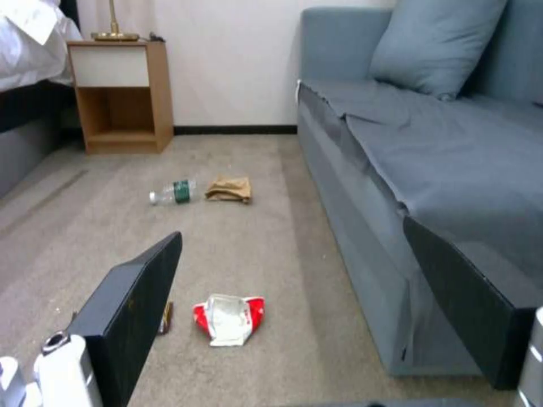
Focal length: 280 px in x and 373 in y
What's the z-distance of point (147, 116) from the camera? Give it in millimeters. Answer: 1716
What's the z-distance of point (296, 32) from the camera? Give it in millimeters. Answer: 1709
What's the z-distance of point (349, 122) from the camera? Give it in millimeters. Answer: 680
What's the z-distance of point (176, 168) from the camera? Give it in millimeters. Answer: 1381
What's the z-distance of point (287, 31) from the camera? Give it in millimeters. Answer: 1704
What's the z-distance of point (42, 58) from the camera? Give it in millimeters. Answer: 1199
